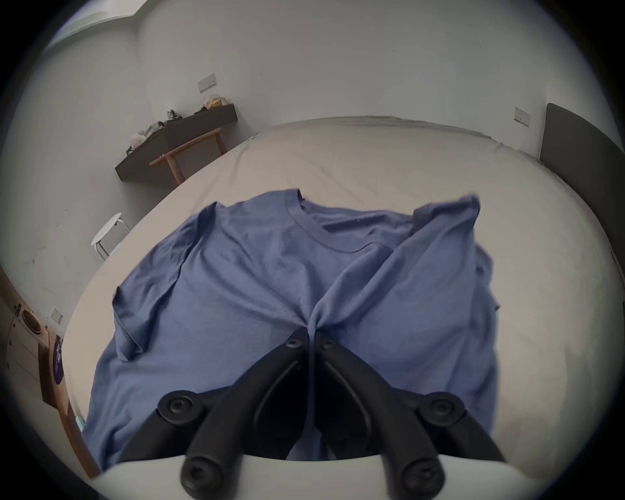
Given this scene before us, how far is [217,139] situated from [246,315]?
107.5 centimetres

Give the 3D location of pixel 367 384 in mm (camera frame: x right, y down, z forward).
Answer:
(21, 51, 56)

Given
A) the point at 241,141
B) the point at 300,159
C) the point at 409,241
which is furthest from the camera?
the point at 241,141

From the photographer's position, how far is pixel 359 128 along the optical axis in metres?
0.62

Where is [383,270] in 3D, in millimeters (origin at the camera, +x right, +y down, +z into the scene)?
(59, 17, 148)

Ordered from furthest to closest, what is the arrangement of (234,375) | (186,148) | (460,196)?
(186,148), (460,196), (234,375)

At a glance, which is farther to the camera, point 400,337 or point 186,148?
point 186,148

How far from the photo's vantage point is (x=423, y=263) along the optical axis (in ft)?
0.49

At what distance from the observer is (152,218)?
340 mm

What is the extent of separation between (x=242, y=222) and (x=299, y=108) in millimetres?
1112

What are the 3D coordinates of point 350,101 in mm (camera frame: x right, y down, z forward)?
(219, -880, 844)

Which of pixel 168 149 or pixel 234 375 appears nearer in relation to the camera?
pixel 234 375

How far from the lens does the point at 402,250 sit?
0.16 meters

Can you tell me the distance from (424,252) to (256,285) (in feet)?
0.53

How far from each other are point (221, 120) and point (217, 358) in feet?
4.31

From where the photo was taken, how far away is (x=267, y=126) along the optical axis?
3.486ft

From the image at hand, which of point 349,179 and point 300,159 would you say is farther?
point 300,159

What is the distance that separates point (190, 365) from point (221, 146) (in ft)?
3.70

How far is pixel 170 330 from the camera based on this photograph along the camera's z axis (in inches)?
5.53

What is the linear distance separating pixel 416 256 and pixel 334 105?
1140mm

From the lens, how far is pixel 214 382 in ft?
0.36

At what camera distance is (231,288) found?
0.528 feet

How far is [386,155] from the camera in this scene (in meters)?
0.36
